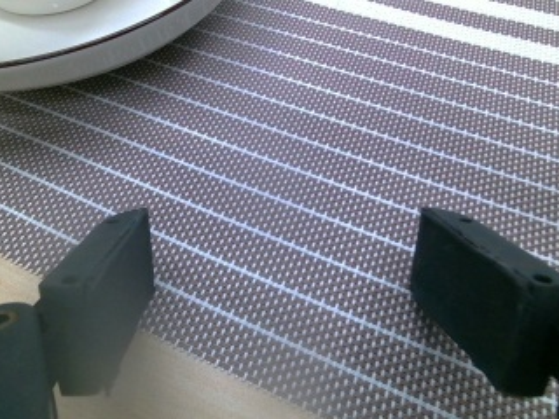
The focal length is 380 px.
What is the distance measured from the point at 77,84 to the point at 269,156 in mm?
81

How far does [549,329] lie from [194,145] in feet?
0.343

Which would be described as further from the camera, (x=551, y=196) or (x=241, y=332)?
(x=551, y=196)

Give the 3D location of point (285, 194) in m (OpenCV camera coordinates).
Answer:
(0.002, -0.005, 0.120)

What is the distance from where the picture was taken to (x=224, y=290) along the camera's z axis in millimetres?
104

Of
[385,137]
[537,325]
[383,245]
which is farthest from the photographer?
[385,137]

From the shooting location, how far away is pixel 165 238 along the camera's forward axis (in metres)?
0.110

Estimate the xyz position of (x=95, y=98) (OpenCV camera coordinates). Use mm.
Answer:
(-69, -42, 136)

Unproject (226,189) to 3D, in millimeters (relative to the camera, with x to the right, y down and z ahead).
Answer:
(-17, -6, 120)

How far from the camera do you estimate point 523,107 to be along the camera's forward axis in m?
0.144

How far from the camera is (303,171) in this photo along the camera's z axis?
0.125m

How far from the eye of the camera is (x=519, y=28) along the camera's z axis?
16.7 centimetres

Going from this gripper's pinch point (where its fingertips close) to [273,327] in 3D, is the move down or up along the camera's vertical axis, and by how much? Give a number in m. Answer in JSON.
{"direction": "down", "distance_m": 0.025}

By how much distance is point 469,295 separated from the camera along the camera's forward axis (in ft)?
0.250

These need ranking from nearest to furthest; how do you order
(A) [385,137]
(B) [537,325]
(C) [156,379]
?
1. (B) [537,325]
2. (C) [156,379]
3. (A) [385,137]

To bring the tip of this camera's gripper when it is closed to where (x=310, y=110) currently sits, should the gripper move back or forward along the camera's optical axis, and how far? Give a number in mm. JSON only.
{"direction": "forward", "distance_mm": 26}

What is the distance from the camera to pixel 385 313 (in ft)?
0.341

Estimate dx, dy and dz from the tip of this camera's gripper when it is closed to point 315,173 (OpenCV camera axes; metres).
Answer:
(0.012, -0.018, 0.012)

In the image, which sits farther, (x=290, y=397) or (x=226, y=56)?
(x=226, y=56)

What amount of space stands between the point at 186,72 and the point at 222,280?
0.086 metres

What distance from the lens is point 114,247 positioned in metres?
0.065

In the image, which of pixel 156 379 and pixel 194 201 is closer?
pixel 156 379

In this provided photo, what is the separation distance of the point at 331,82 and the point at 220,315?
0.314 feet

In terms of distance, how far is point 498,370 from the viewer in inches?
2.76

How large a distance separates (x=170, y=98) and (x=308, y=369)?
0.339ft

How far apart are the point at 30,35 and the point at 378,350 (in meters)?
0.168

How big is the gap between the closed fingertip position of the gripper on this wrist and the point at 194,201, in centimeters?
2.8
